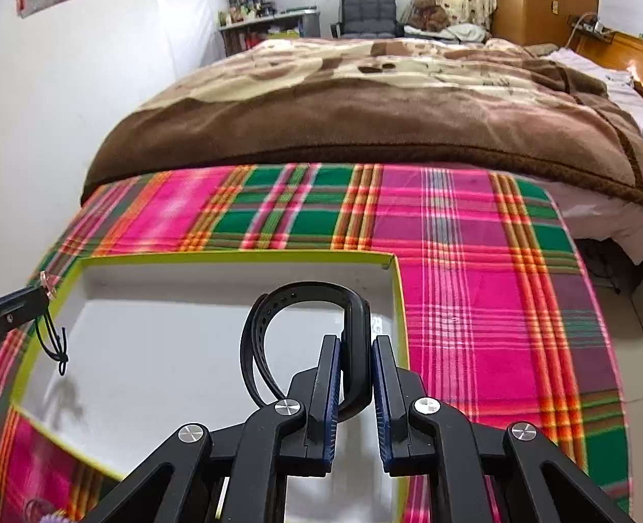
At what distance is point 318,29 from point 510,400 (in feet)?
9.473

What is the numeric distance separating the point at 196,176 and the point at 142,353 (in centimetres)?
23.7

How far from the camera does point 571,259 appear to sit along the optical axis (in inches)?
7.86

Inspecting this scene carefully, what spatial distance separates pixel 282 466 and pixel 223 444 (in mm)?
16

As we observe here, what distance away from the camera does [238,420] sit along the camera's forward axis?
155mm

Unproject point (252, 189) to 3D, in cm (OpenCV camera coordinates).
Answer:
(-7.3, -7.5, 31.7)

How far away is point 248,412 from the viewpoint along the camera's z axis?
15.8 centimetres

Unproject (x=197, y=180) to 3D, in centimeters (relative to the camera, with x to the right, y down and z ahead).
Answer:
(-15.1, -9.7, 35.0)

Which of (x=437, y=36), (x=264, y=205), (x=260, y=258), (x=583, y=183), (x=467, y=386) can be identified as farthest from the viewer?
(x=437, y=36)

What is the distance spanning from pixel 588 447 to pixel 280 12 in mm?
3081

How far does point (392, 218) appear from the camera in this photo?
0.257m

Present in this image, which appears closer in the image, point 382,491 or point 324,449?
point 324,449

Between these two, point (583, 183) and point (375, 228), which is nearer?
point (375, 228)

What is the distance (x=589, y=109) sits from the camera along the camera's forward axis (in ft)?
1.852

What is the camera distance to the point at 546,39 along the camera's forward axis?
3.922ft

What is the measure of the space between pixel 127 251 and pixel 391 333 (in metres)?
0.269

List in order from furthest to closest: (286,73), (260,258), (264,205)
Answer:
(286,73), (264,205), (260,258)

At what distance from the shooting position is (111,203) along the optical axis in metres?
0.354

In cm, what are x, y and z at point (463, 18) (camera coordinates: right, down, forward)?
(108.3, -199.2, 179.0)

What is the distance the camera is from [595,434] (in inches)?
4.25

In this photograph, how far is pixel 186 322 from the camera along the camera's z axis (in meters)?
0.207

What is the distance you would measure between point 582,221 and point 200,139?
2.864 ft

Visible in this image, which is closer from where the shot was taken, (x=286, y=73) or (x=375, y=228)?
(x=375, y=228)
